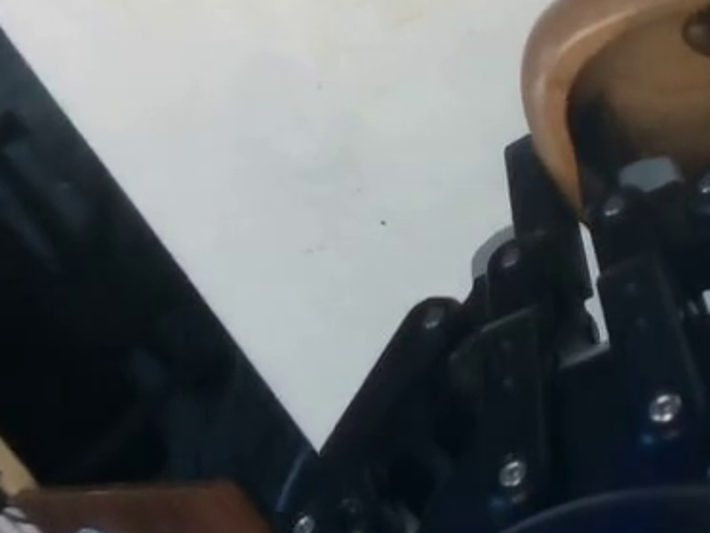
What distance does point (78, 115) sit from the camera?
650mm

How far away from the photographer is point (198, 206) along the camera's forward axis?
638 mm

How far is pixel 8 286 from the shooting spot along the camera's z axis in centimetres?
139.3

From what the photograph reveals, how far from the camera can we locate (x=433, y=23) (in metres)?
0.469

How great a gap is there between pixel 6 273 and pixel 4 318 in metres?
0.055

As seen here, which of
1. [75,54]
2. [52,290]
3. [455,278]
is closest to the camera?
[455,278]

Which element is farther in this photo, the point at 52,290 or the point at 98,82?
the point at 52,290

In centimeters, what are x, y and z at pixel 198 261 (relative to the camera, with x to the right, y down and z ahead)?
(-8.9, -0.2, 67.1)

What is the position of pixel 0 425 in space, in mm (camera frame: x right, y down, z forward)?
(-380, 172, 1274)

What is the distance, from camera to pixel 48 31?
62.2cm

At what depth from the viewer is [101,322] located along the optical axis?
1286mm

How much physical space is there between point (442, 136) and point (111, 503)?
2.180 ft

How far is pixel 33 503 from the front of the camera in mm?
1171

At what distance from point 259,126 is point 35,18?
0.142 m

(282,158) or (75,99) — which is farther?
(75,99)

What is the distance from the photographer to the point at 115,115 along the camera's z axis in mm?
632

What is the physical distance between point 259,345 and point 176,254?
0.235 feet

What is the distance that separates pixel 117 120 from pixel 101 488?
52.7cm

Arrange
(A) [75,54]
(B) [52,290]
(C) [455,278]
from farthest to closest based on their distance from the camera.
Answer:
(B) [52,290], (A) [75,54], (C) [455,278]

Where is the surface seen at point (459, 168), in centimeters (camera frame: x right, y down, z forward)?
(4.6, -4.3, 50.6)

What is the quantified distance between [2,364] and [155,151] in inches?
34.01

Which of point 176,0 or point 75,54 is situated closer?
point 176,0

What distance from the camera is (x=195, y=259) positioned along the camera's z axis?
2.205 ft
